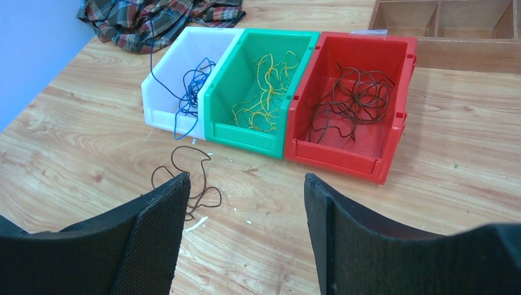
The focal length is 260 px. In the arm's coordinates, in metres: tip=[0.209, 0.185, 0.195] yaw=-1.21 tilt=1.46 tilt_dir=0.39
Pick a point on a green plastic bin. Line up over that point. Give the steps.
Green plastic bin: at (254, 132)
Going straight down, the gripper lands at: (293, 252)
Error right in the picture ~ -0.035 m
Error up in the picture ~ 0.140 m
Picture right, in the arm's axes = (cos(yaw), sin(yaw)) = (cos(-1.21), sin(-1.21)) = (0.353, -0.936)
Picture up, in the arm's axes = (-sin(yaw), cos(yaw)) = (0.936, 0.353)
Move = error right * picture right + error up * picture up = -0.035 * (0.353, -0.936) + 0.140 * (0.936, 0.353) = (0.119, 0.082) m
Goal = tip + move = (0.209, 0.185) + (0.119, 0.082) = (0.328, 0.267) m
Length of the move = sqrt(0.119**2 + 0.082**2) = 0.145 m
Lined up already (within 0.02 m)? 0.145 >= 0.02, so no
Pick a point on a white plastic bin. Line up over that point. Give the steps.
White plastic bin: at (199, 43)
Going straight down, the gripper lands at: (293, 252)
Error right in the picture ~ -0.132 m
Error up in the picture ~ 0.346 m
Picture right, in the arm's axes = (cos(yaw), sin(yaw)) = (cos(-1.21), sin(-1.21)) = (0.353, -0.936)
Picture up, in the arm's axes = (-sin(yaw), cos(yaw)) = (0.936, 0.353)
Move = error right * picture right + error up * picture up = -0.132 * (0.353, -0.936) + 0.346 * (0.936, 0.353) = (0.277, 0.246) m
Goal = tip + move = (0.209, 0.185) + (0.277, 0.246) = (0.486, 0.431) m
Length of the move = sqrt(0.277**2 + 0.246**2) = 0.370 m
Lined up already (within 0.02 m)? 0.370 >= 0.02, so no
